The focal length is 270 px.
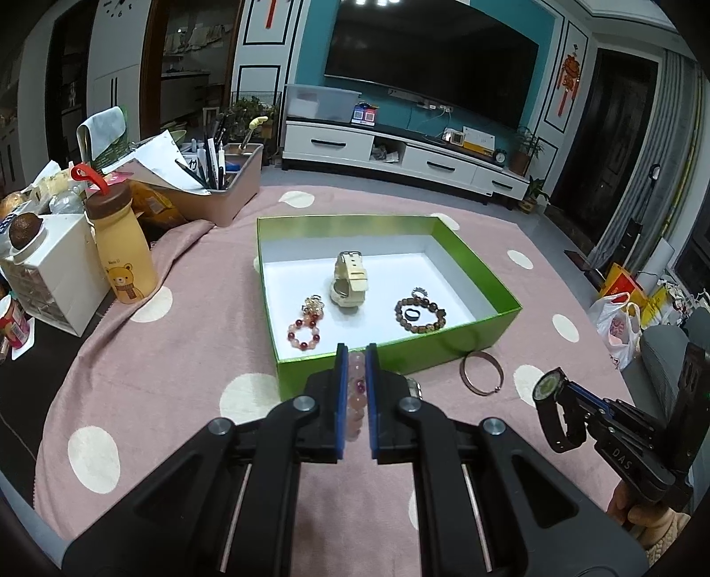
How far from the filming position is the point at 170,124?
215.2cm

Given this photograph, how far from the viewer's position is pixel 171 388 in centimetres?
20.4

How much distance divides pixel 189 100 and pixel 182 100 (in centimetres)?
19.7

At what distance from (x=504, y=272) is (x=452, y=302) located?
186 mm

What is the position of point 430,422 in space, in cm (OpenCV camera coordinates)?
(2.1, 3.9, 6.7)

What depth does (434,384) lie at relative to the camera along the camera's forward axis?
270 millimetres

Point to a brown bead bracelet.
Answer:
(420, 315)

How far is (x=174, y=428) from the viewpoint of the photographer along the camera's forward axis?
177 millimetres

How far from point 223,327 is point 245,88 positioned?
2076 millimetres

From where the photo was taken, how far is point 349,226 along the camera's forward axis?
36.9cm

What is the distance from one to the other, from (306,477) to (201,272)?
0.28 meters

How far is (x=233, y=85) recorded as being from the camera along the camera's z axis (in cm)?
151.0

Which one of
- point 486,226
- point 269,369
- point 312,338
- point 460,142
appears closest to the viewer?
point 269,369

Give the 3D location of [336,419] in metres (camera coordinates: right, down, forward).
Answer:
(-0.005, 0.041, 0.073)

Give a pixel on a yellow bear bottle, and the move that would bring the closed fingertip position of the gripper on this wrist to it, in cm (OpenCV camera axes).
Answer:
(121,253), offset (-26.2, -6.6, 9.1)

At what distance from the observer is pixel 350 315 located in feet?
1.06

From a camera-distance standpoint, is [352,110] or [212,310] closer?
[212,310]

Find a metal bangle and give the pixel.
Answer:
(481, 377)

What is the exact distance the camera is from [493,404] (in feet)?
0.85

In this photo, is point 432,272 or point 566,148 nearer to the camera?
point 432,272

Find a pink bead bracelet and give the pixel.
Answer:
[356,394]

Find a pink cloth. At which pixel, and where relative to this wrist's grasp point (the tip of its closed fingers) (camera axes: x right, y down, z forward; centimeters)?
[155,368], offset (-20.3, 5.4, 8.2)

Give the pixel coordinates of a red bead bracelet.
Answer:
(304, 331)
